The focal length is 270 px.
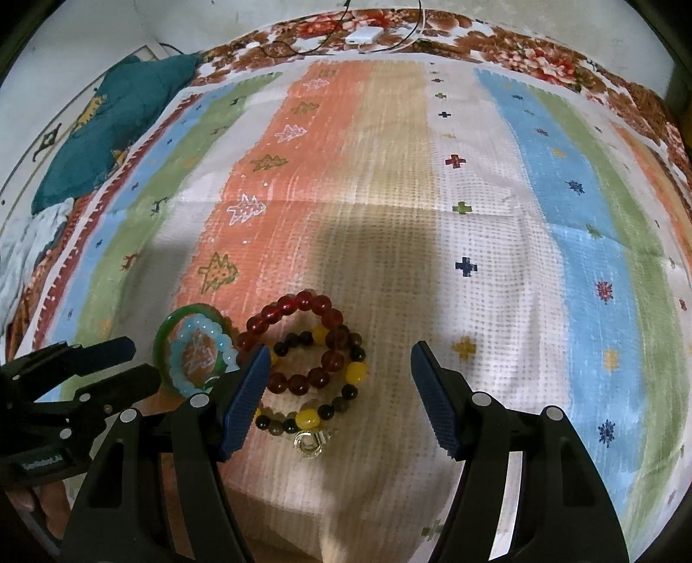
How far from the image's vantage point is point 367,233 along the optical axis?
7.82 inches

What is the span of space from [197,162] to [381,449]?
37.6 cm

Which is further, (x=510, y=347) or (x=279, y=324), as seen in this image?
(x=279, y=324)

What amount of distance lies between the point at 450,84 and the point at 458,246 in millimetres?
326

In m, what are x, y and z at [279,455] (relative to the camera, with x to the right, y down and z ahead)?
(-0.040, 0.105, 0.135)

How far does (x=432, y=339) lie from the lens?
0.157m

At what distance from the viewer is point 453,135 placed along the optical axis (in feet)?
0.804

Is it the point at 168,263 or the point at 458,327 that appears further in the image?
the point at 168,263

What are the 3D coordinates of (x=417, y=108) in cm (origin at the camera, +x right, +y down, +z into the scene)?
(9.3, -22.4, 27.9)

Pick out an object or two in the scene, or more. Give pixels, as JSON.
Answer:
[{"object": "small clear charm", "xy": [309, 442]}, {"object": "dark-and-yellow bead strand", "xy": [353, 373]}]

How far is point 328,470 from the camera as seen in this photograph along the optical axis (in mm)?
128

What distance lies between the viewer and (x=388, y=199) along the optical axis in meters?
0.211

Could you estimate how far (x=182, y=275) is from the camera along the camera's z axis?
208 millimetres

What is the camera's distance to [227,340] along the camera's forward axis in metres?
0.163

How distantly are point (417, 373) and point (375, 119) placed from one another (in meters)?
0.290

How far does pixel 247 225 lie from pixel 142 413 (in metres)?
0.190

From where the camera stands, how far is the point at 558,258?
161 mm
